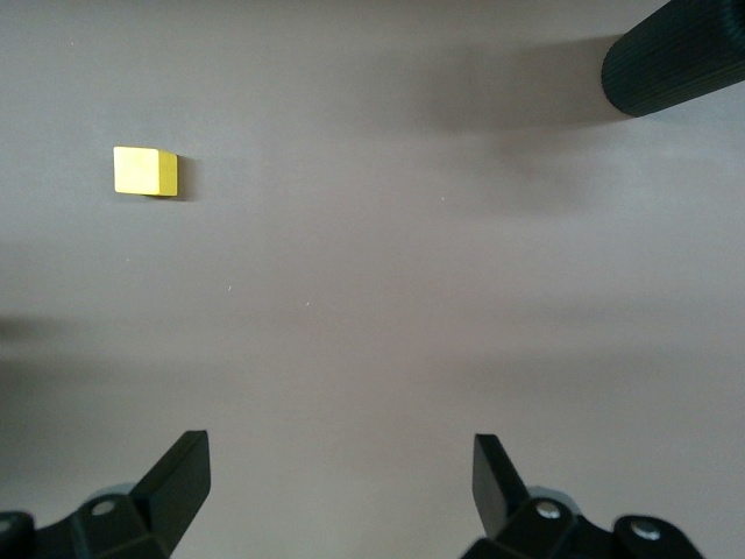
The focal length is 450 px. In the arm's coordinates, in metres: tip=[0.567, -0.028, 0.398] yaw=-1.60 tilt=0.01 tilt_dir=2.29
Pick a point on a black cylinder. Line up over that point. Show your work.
Black cylinder: pixel (683, 52)
Spot straight below the gripper: (366, 290)
Offset right in the picture ≈ 0.266 m
Offset up in the picture ≈ 0.218 m
Picture right, in the arm's axes = (cos(yaw), sin(yaw)) = (cos(-1.60), sin(-1.60)) = (-0.029, -1.000)
Picture up, in the arm's axes = (-sin(yaw), cos(yaw)) = (1.000, -0.029)
Move = offset right × picture right + offset up × picture up = 0.266 × (-0.029, -1.000) + 0.218 × (1.000, -0.029) = (0.210, -0.272) m
Target = tip + move = (0.567, -0.028) + (0.210, -0.272) = (0.777, -0.300) m
Length of the move = √(0.210² + (-0.272)²) = 0.344 m
Lined up to begin with (within 0.02 m)? 0.344 ≥ 0.02, so no
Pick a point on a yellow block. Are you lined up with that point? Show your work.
Yellow block: pixel (143, 169)
Spot straight below the gripper: (366, 290)
Offset right in the picture ≈ -0.238 m
Offset up in the picture ≈ 0.143 m
Picture right, in the arm's axes = (cos(yaw), sin(yaw)) = (cos(-1.60), sin(-1.60)) = (-0.029, -1.000)
Picture up, in the arm's axes = (-sin(yaw), cos(yaw)) = (1.000, -0.029)
Move = offset right × picture right + offset up × picture up = -0.238 × (-0.029, -1.000) + 0.143 × (1.000, -0.029) = (0.150, 0.234) m
Target = tip + move = (0.567, -0.028) + (0.150, 0.234) = (0.717, 0.206) m
Length of the move = √(0.150² + 0.234²) = 0.278 m
Lined up (within 0.02 m)? 0.278 ≥ 0.02, so no
